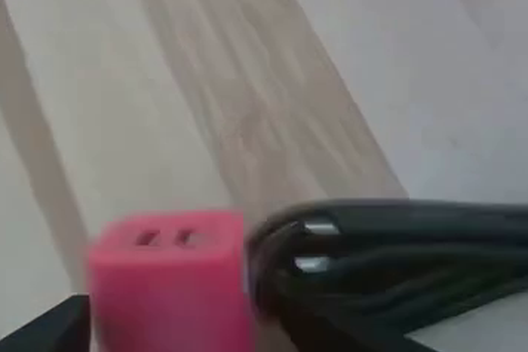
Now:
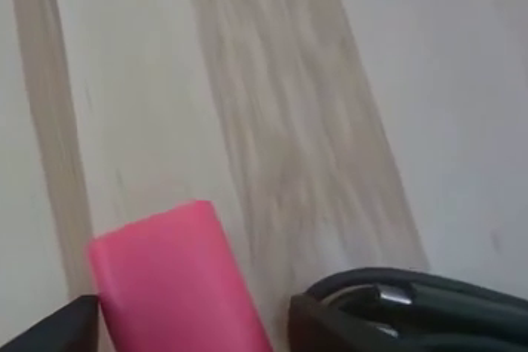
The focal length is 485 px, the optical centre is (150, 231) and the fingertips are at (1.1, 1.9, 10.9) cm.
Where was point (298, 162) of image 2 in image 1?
[258, 107]
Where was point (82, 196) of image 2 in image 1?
[66, 186]
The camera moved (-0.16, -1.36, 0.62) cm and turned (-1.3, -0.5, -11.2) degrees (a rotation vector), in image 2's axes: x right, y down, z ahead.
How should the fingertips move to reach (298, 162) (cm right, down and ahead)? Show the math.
Match in image 1: (258, 107)
Lens distortion: small
With the camera's turn undone = (258, 107) rotated by (1.3, 0.5, 11.2) degrees = (286, 119)
Disparity in y = 119 - 162 = -43 px
Pixels from centre = 119 - 231 = -112 px
Depth = (focal length * move down - pixels from centre * move ahead) / disparity = (485 * (-1.36) - (-112) * 0.62) / (-43) = (-659.6 - (-69.44)) / (-43) = -590.16 / (-43) = 13.7 cm
Right of the camera = (x - centre x) * depth / focal length = (298 - 150) * 13.7 / 485 = 4.2 cm
Down from the camera = (y - centre y) * depth / focal length = (162 - 231) * 13.7 / 485 = -1.9 cm
Offset = (right, down, depth) - fingertips = (4.2, -1.9, 13.7) - (1.1, 1.9, 10.9) = (3.1, -3.8, 2.8) cm
Between the fingers? no
